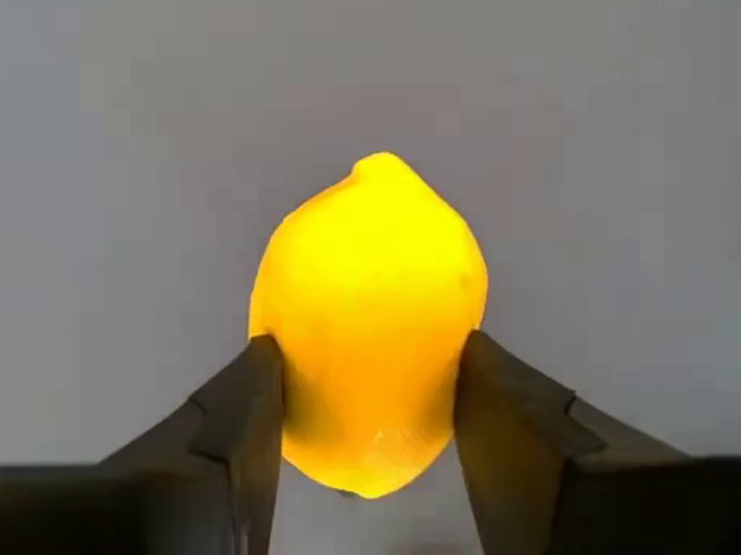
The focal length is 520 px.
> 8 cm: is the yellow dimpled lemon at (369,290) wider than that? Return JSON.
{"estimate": false}
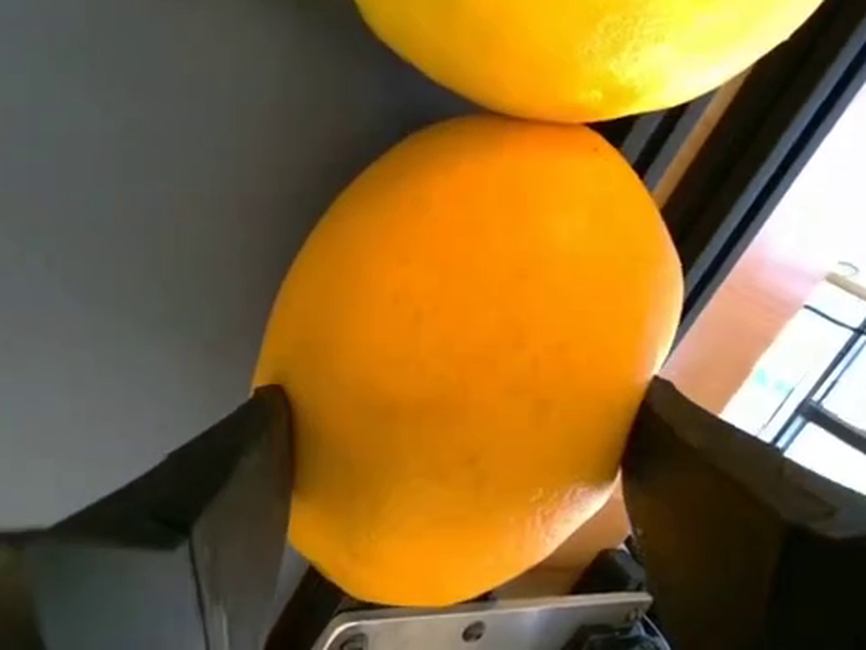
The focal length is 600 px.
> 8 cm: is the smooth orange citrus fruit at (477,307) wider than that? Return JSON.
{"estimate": false}
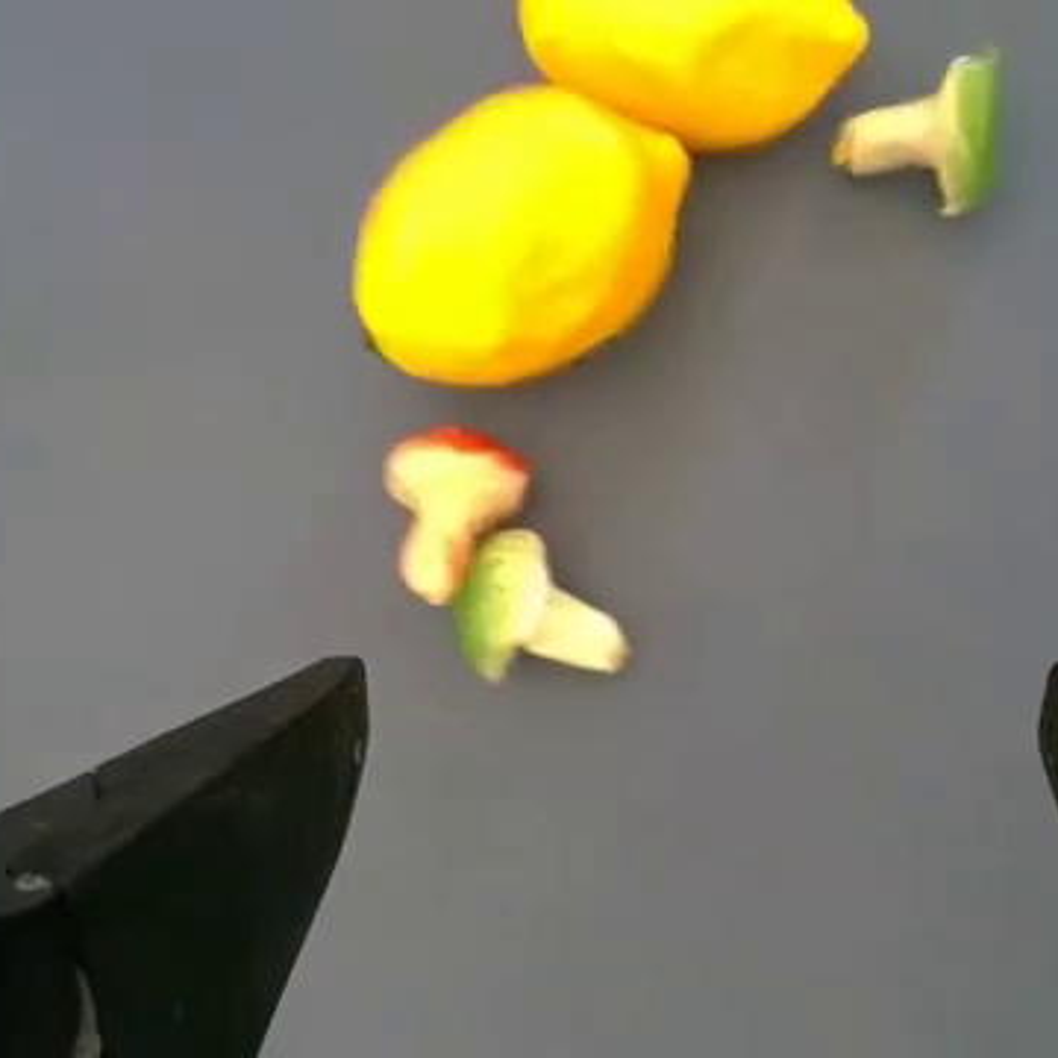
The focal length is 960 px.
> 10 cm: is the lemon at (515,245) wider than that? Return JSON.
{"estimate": false}
